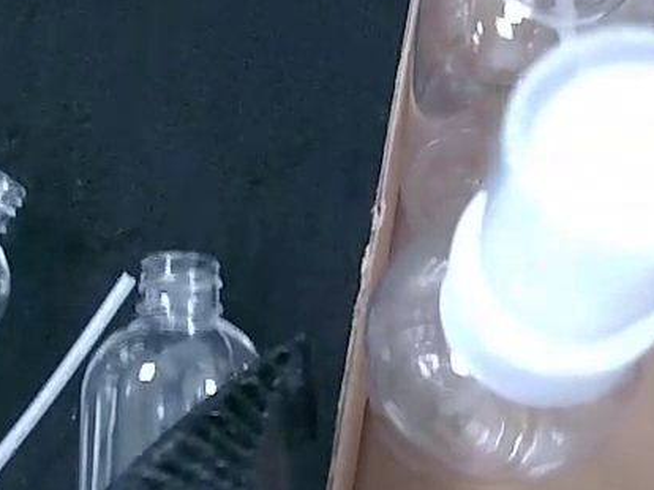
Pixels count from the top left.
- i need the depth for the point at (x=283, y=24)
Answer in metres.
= 0.245
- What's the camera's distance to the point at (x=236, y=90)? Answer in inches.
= 9.4
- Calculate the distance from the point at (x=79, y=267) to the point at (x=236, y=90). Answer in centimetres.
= 7.5
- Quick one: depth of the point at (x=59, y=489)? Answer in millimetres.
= 205
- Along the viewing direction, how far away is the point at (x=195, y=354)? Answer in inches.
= 7.3
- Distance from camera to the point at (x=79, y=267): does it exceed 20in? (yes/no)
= No.
